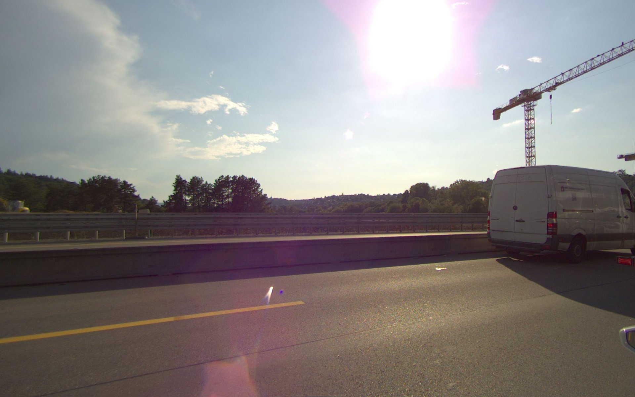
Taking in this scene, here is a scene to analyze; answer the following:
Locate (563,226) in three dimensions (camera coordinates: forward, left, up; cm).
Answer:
(869, -650, -64)

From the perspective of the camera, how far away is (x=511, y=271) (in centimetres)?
720

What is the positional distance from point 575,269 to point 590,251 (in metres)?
4.10

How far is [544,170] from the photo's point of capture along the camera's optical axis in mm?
8630

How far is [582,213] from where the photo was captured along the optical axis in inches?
359

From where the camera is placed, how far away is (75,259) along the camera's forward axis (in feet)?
20.1

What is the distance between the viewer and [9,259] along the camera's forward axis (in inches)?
225

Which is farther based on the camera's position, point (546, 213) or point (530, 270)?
point (546, 213)

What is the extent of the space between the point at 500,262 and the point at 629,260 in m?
2.43

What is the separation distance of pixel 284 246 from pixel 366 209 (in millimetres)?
12019

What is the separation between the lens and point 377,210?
19696mm

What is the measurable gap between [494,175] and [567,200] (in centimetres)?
194

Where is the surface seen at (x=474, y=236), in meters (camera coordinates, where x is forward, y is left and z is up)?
(9.85, -4.67, -1.02)

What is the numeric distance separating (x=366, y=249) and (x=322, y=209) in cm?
964

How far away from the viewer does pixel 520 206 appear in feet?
28.1

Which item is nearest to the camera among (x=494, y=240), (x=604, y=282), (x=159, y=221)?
(x=604, y=282)

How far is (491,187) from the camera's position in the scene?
9.34 metres

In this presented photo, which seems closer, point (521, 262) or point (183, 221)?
point (521, 262)

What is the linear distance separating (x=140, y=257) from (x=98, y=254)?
0.72 m

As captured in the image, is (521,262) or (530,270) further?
(521,262)

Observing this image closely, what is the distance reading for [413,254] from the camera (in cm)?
937

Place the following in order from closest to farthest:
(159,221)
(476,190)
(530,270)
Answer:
(530,270)
(476,190)
(159,221)

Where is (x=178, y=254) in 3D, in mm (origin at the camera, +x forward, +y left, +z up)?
(6854, 2982, -1088)
